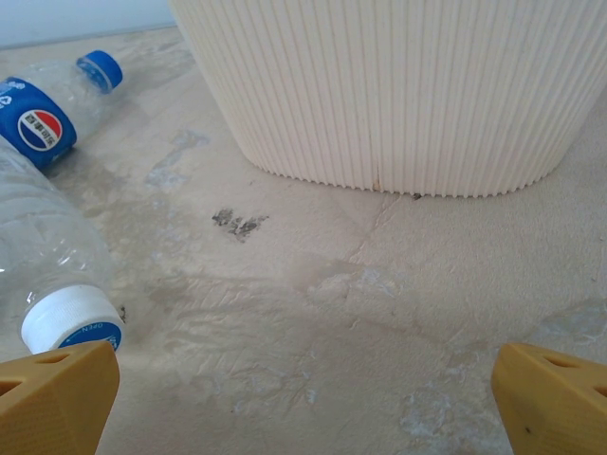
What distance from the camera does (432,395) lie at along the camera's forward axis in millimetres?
137

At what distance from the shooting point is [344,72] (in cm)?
14.8

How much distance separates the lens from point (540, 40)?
0.395 ft

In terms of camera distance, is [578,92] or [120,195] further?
[120,195]

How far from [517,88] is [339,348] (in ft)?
0.397

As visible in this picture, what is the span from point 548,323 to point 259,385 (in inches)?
4.61

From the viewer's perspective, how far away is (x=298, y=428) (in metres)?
0.139

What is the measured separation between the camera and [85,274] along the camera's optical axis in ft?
0.523

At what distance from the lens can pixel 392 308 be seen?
0.161 meters

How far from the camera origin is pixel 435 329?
152 millimetres

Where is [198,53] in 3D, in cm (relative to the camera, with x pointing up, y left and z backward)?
(8.2, 4.9, -17.7)

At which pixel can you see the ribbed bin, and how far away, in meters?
(398, 85), 0.146 meters

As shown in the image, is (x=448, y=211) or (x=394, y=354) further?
(x=448, y=211)

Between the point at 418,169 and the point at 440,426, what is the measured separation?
0.359ft

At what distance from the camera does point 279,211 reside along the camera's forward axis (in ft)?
0.682

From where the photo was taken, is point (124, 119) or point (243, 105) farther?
point (124, 119)

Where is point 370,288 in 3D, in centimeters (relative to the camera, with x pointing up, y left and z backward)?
(-2.9, -3.1, -16.9)

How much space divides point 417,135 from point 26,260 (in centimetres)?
17.1

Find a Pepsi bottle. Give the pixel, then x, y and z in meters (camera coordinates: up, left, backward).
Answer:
(43,118), at (0.072, 0.174, -0.249)

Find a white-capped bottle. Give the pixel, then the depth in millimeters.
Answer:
[57,256], 154 millimeters
